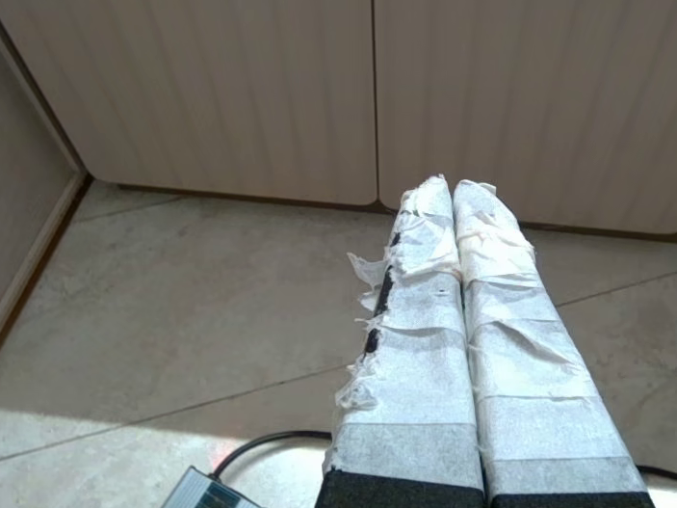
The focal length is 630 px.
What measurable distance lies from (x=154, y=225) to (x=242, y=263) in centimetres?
15.7

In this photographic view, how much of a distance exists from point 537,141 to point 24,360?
2.318 feet

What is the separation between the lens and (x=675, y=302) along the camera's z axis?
828 mm

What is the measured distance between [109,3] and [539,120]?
1.592 feet

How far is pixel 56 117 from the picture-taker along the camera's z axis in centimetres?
91.8

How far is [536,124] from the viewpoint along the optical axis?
2.342ft

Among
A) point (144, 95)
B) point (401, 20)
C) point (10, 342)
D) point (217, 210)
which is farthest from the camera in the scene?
point (217, 210)

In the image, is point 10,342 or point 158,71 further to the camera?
point 10,342

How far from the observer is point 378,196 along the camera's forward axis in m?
0.88

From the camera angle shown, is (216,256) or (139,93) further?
(216,256)

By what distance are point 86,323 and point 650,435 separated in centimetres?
73.8

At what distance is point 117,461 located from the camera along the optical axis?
767mm

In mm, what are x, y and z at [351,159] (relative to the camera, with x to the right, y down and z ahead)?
(19, -123, 824)

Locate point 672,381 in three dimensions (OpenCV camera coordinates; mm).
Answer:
(425, 162, 766)

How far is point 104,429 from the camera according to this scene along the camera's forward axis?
79.0 cm

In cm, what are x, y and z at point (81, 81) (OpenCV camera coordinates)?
(-30.8, -20.9, 78.8)

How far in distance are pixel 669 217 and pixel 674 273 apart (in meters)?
0.10

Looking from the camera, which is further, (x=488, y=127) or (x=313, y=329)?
(x=313, y=329)

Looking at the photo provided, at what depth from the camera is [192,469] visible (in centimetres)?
69.8

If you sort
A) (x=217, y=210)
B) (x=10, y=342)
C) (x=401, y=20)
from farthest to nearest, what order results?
(x=217, y=210)
(x=10, y=342)
(x=401, y=20)

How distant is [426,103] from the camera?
0.72 metres

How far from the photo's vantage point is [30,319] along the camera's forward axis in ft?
2.92

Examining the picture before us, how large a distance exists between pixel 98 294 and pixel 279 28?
0.46 m
